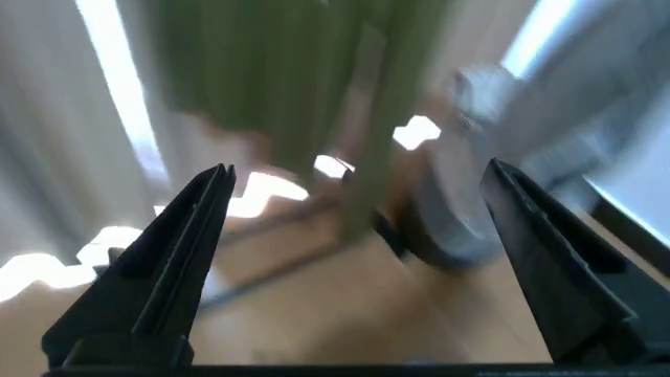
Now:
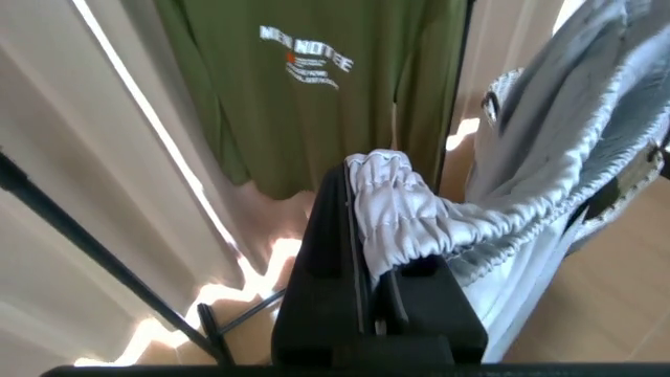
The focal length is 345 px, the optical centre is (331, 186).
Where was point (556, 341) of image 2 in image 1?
[468, 333]
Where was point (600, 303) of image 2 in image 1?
[512, 303]
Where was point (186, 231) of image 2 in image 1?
[104, 149]
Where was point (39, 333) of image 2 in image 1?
out of view
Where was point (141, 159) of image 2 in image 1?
[61, 36]
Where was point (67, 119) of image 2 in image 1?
out of view
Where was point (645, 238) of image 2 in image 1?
hidden
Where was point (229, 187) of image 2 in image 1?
[167, 109]
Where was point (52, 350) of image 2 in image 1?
out of view
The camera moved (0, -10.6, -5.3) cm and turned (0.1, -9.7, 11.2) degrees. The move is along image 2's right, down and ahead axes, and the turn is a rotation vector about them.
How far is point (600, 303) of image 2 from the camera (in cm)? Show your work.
Same point in image 1: (512, 303)
Lens distortion: small
With the camera's turn undone = (512, 303) rotated by (-0.1, 9.7, -11.2) degrees = (617, 270)
Shift in y = 270 - 303 = -33 px
Pixels from centre = 270 - 186 = 84 px
Depth = (focal length * move down - pixels from centre * move ahead) / shift = (345 * (-10.6) - 84 * (-5.3)) / (-33) = (-3657 - (-445.2)) / (-33) = -3211.8 / (-33) = 97.3 cm
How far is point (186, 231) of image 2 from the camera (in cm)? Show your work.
Same point in image 1: (104, 149)
Lens distortion: small
With the camera's turn undone = (104, 149) rotated by (-0.1, 9.7, -11.2) degrees = (177, 188)
Shift in y = 188 - 231 = -43 px
Pixels from centre = 188 - 186 = 2 px
Depth = (focal length * move down - pixels from centre * move ahead) / shift = (345 * (-10.6) - 2 * (-5.3)) / (-43) = (-3657 - (-10.6)) / (-43) = -3646.4 / (-43) = 84.8 cm
